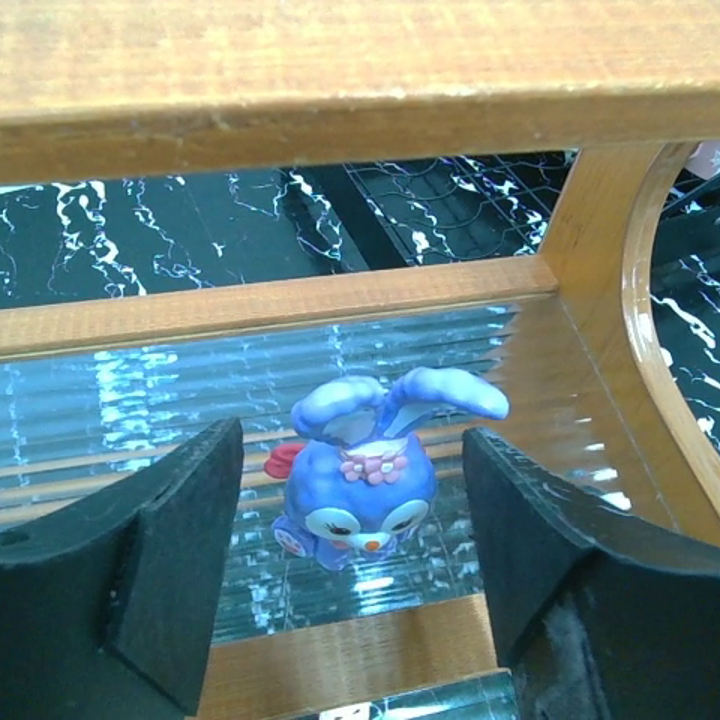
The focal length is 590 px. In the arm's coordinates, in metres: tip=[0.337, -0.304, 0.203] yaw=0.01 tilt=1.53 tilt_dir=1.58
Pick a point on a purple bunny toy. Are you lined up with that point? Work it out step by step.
Purple bunny toy: at (360, 491)
Spot straight below the gripper: (329, 629)
Gap right in the picture ~ 0.001 m
Gap up in the picture ~ -0.021 m, ignoring height (the point only appears above the landing spot because of the viewpoint)
Picture right, in the arm's axes = (cos(yaw), sin(yaw)) = (cos(0.01), sin(0.01)) = (1.000, 0.010)
Picture up, in the arm's axes = (-sin(yaw), cos(yaw)) = (-0.010, 1.000)
Move = gap right * picture right + gap up * picture up = 0.001 * (1.000, 0.010) + (-0.021) * (-0.010, 1.000) = (0.001, -0.021) m
Goal = tip + move = (0.337, -0.304) + (0.001, -0.021) = (0.338, -0.325) m
Length of the move = sqrt(0.001**2 + (-0.021)**2) = 0.021 m
Lined up (within 0.02 m)? 0.021 >= 0.02, so no
